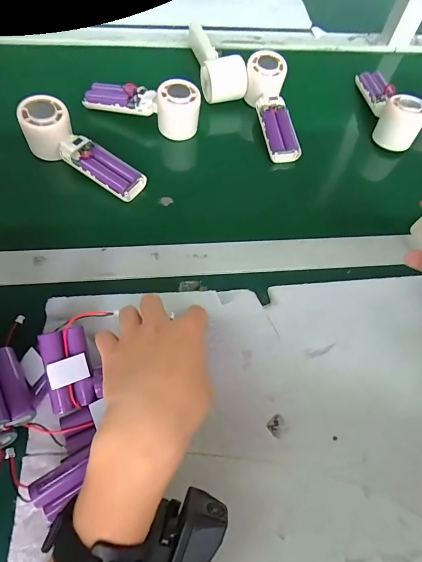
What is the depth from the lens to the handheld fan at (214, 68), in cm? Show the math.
Edge pixels: (194, 21), (216, 103)
Real span parallel to the image plane: about 13.0 cm
Apparent span = sqrt((216 - 194)^2 + (103 - 21)^2) = 85 px
Focal length: about 350 px
Depth = focal length * real span / apparent span = 350 * 13.0 / 85 = 53.5 cm
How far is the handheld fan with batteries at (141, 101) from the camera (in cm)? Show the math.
Edge pixels: (86, 91), (196, 132)
Real span parallel to the image plane: about 16.0 cm
Apparent span = sqrt((196 - 86)^2 + (132 - 91)^2) = 117 px
Depth = focal length * real span / apparent span = 350 * 16.0 / 117 = 47.9 cm
